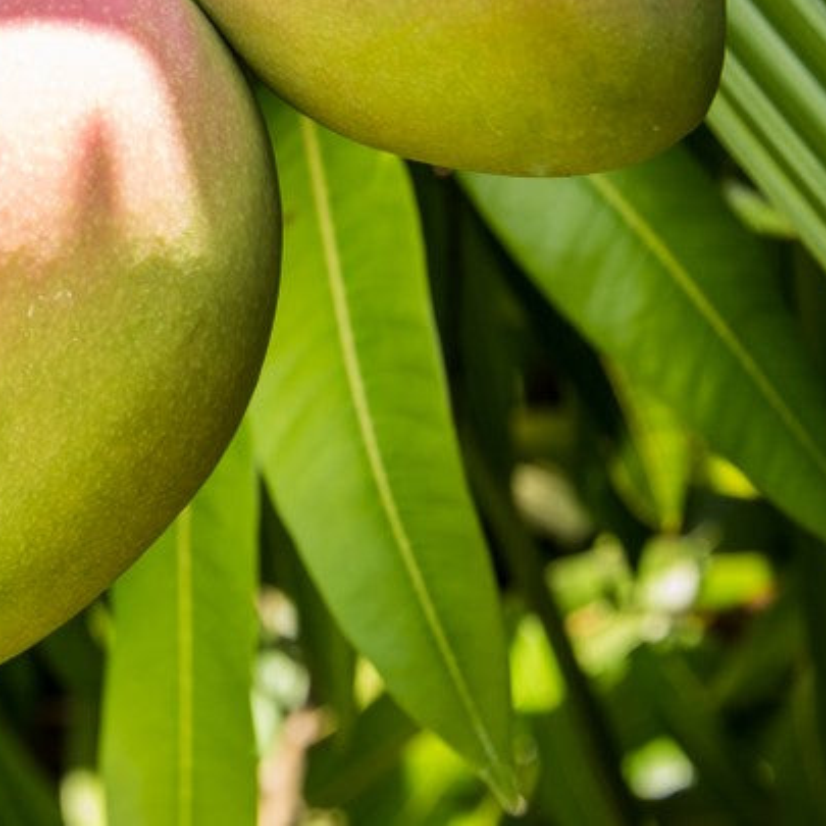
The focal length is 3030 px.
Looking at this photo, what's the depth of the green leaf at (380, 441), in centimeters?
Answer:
I'd say 56.9 centimeters.
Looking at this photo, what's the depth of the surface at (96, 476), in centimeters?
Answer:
I'd say 41.0 centimeters.
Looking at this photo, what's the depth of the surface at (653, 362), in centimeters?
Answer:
I'd say 56.3 centimeters.
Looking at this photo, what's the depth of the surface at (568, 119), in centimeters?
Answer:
I'd say 43.1 centimeters.
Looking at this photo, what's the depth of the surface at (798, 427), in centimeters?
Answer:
I'd say 54.7 centimeters.
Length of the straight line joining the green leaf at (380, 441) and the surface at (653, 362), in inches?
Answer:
The distance is about 2.1 inches.
